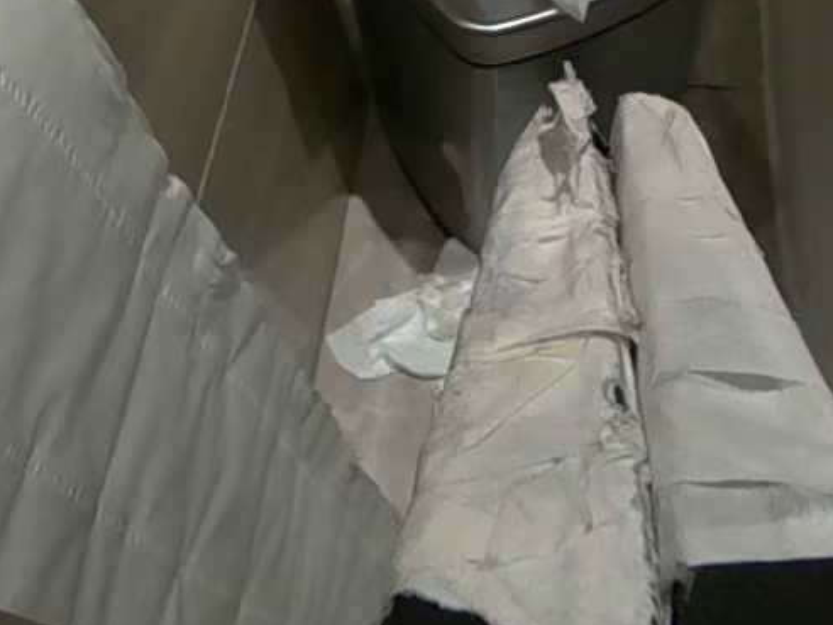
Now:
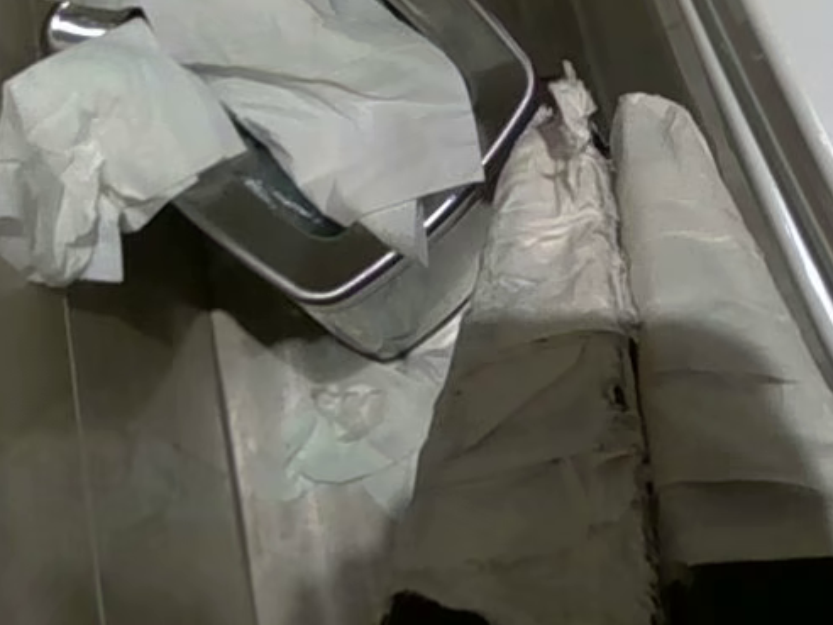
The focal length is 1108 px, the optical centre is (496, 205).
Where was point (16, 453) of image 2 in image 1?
[180, 27]
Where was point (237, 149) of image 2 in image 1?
out of view
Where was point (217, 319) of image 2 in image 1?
[352, 204]
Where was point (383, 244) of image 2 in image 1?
[548, 1]
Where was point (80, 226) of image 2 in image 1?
out of view
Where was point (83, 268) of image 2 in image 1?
out of view
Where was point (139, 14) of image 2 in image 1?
out of view
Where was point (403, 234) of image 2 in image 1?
out of view
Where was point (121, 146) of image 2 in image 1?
out of view
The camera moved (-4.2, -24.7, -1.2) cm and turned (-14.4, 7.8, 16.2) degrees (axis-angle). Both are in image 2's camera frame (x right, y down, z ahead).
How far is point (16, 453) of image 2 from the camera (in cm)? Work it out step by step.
In image 1: (180, 27)
Lens distortion: small
Without the rotation = (180, 27) rotated by (14.4, -7.8, -16.2) degrees = (-102, -158)
Disparity in y = -158 - 453 = -611 px
Pixels from centre = -158 - 205 = -363 px
Depth = (focal length · move down - pixels from centre · move ahead) / disparity = (1108 · (-24.7) - (-363) · (-1.2)) / (-611) = (-27367.6 - 435.6) / (-611) = -27803.2 / (-611) = 45.5 cm
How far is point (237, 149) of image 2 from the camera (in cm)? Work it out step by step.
In image 1: out of view, so can't triangulate
Depth by eye ≈ 53.8 cm
